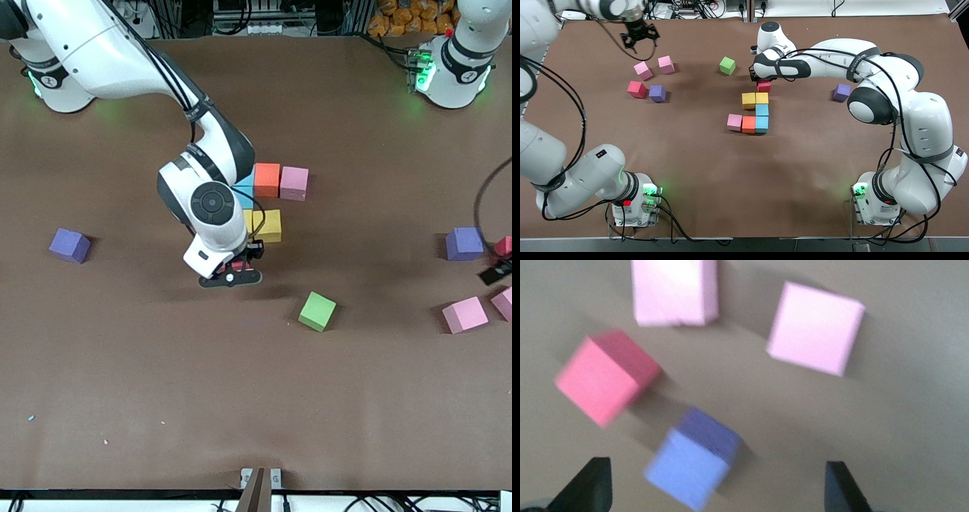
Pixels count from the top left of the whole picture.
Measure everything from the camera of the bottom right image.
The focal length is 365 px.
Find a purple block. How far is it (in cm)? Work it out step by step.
Pixel: (695, 458)
Edges: (671, 495), (718, 421)
Apparent span = √((718 - 671)² + (495 - 421)²) = 88 px
Physical span ≈ 8.3 cm
Depth = focal length × physical span / apparent span = 365 × 8.3 / 88 = 34.4 cm
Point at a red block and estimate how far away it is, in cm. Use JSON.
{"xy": [606, 377], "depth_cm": 32.7}
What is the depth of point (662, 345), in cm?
37.6
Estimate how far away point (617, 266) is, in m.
0.367
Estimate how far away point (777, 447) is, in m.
0.379
